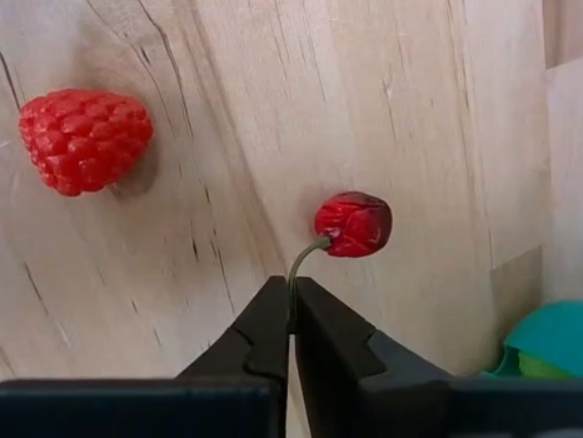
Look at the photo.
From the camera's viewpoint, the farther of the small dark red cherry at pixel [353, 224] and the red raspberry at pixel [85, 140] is the small dark red cherry.
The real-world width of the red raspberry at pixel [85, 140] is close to 27 mm.
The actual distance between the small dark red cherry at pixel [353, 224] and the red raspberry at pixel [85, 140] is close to 73 mm.
